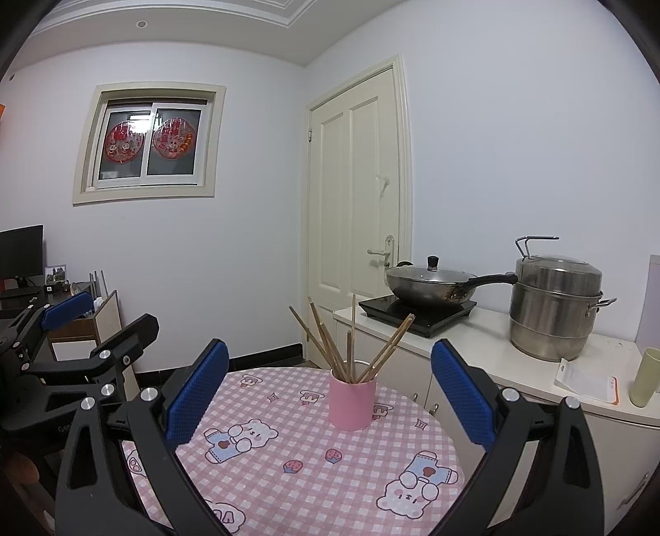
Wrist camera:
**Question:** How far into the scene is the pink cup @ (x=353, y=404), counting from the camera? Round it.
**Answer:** 37 cm.

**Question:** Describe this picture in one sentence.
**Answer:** Two black robot arms with blue pads reach over a table with a pink checked cloth and a pink holder of wooden sticks, in a white-walled room with a door, a small window and a counter of cookware.

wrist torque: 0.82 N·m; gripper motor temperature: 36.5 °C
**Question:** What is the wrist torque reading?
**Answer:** 0.82 N·m

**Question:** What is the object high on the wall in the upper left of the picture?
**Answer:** It is a small window with round red decorations on its panes.

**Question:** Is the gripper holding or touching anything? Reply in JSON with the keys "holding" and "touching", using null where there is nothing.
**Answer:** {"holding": null, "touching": null}

